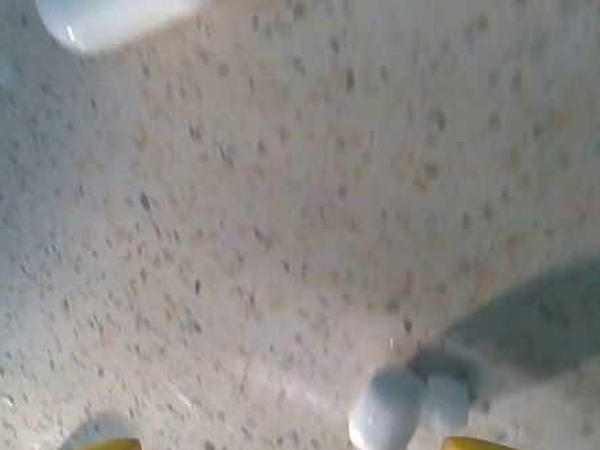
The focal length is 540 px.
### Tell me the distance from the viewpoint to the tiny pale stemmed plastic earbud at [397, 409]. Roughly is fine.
~5 in

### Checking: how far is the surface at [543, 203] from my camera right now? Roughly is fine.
~4 in

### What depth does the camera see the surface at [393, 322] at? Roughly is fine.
~5 in

